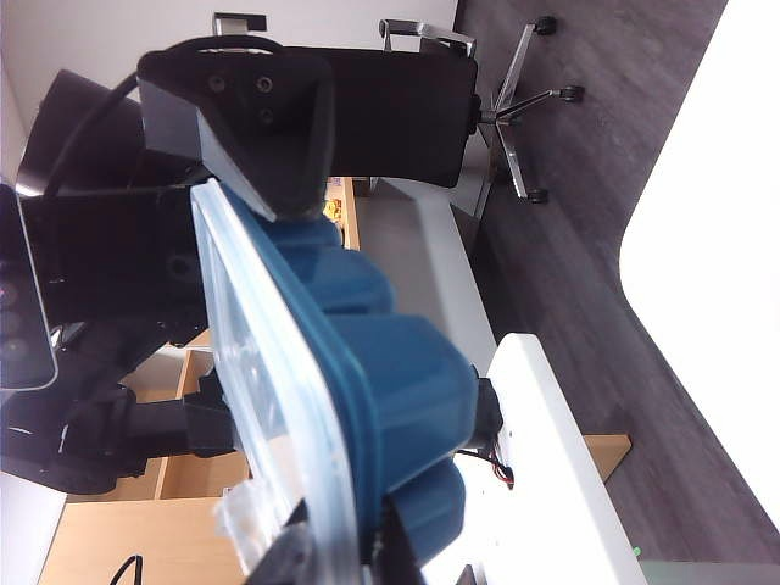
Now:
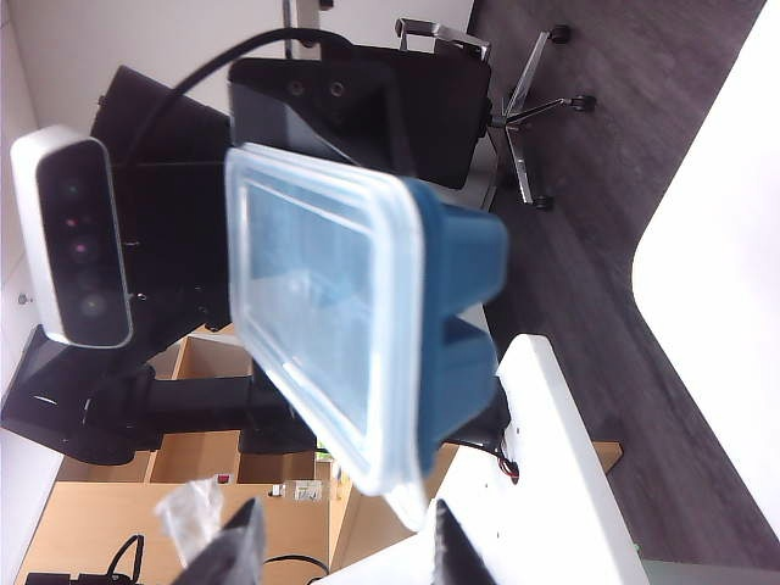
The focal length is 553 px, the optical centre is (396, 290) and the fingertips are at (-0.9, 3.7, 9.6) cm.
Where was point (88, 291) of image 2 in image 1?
[8, 334]
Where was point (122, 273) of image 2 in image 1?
[43, 315]
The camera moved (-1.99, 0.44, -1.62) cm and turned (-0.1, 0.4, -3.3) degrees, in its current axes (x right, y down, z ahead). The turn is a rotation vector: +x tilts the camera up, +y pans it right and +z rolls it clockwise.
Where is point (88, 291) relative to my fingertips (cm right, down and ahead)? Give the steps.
Same point in image 1: (8, 334)
Lens distortion: small
With the camera's turn undone = (8, 334) rotated by (0.1, -0.4, 3.3) degrees = (0, 311)
Parallax in x = 0 - 88 = -88 px
Pixels from centre = 0 - 396 = -396 px
Depth = (focal length * move right - pixels from centre * move ahead) / parallax = (553 * (-1.99) - (-396) * (-1.62)) / (-88) = (-1100.47 - 641.52) / (-88) = -1741.99 / (-88) = 19.8 cm
Right of the camera = (x - centre x) * depth / focal length = (88 - 396) * 19.8 / 553 = -11.0 cm
Down from the camera = (y - centre y) * depth / focal length = (291 - 290) * 19.8 / 553 = 0.0 cm
From the fingertips = (right, down, depth) - fingertips = (-11.0, 0.0, 19.8) - (-0.9, 3.7, 9.6) = (-10.1, -3.7, 10.2) cm
Between the fingers? no
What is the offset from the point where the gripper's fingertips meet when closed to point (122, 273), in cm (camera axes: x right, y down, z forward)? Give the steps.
Same point in image 1: (43, 315)
Lens distortion: small
With the camera's turn undone = (43, 315) rotated by (0.1, -0.4, 3.3) degrees = (37, 294)
Parallax in x = 37 - 122 = -85 px
Pixels from centre = 37 - 396 = -359 px
Depth = (focal length * move right - pixels from centre * move ahead) / parallax = (553 * (-1.99) - (-359) * (-1.62)) / (-85) = (-1100.47 - 581.58) / (-85) = -1682.05 / (-85) = 19.8 cm
Right of the camera = (x - centre x) * depth / focal length = (122 - 396) * 19.8 / 553 = -9.8 cm
Down from the camera = (y - centre y) * depth / focal length = (273 - 290) * 19.8 / 553 = -0.6 cm
From the fingertips = (right, down, depth) - fingertips = (-9.8, -0.6, 19.8) - (-0.9, 3.7, 9.6) = (-8.9, -4.3, 10.2) cm
Between the fingers? no
